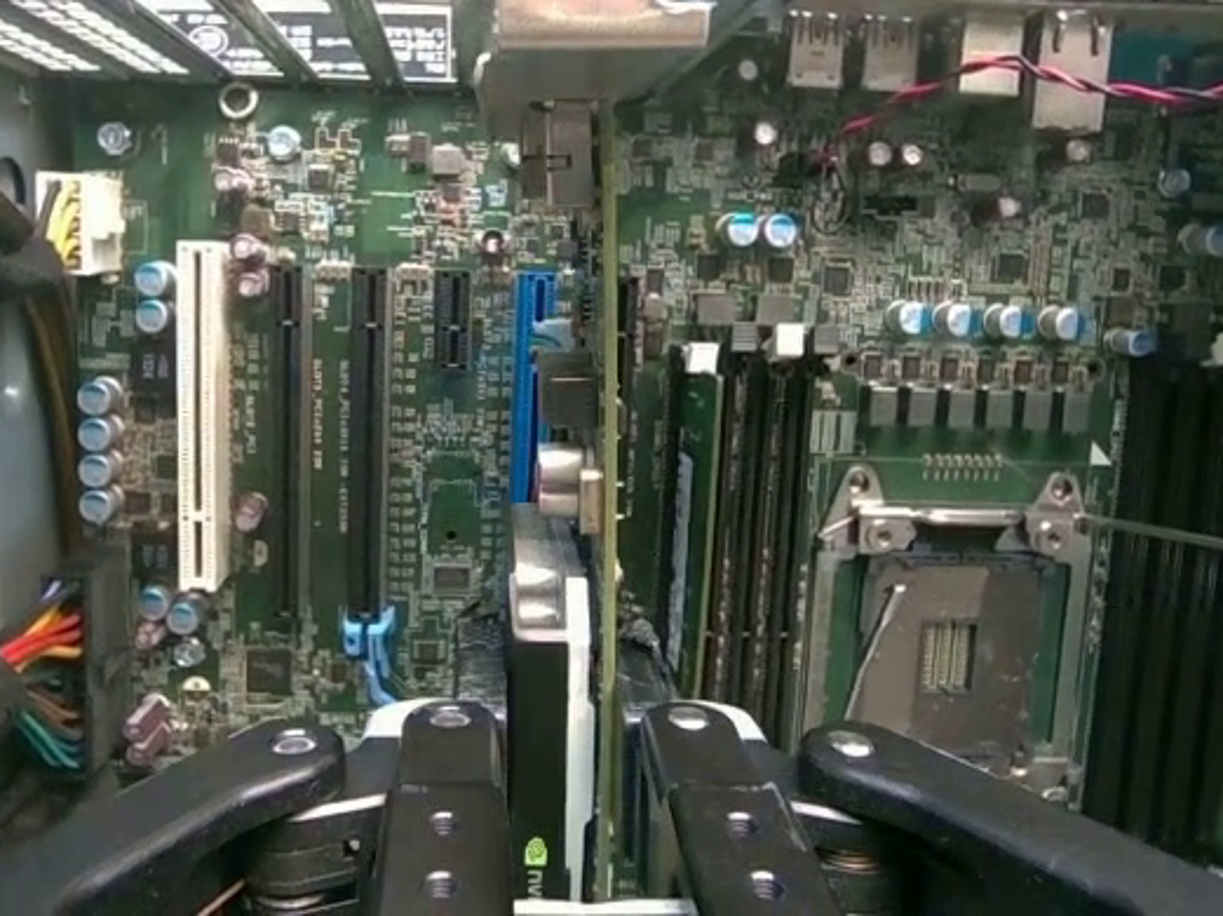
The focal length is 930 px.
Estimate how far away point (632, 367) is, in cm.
23.5
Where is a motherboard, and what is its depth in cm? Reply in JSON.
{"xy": [416, 473], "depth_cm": 24.0}
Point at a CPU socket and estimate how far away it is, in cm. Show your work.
Position in the image: (942, 647)
Edge pixels: (809, 609), (1087, 633)
Size in pixels = √((1087 - 809)² + (633 - 609)²) = 279 px
True size ≈ 7.9 cm
Distance = focal length × true size / size in pixels = 930 × 7.9 / 279 = 26.3 cm
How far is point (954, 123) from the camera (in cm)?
23.1
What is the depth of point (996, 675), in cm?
25.1
